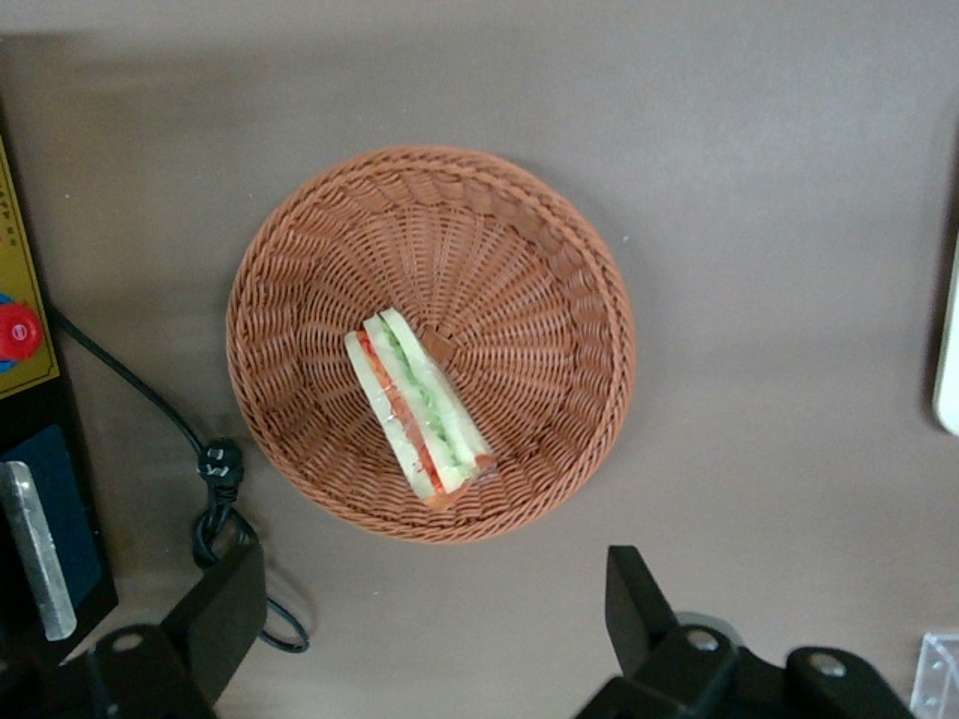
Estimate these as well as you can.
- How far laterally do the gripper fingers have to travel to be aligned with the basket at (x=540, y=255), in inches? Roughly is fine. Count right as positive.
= 2
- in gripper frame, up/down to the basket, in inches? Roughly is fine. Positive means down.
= -4
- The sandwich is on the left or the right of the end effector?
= left
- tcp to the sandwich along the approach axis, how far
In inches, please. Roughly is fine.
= 9
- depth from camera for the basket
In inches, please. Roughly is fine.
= 17
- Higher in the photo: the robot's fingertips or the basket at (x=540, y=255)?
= the basket at (x=540, y=255)
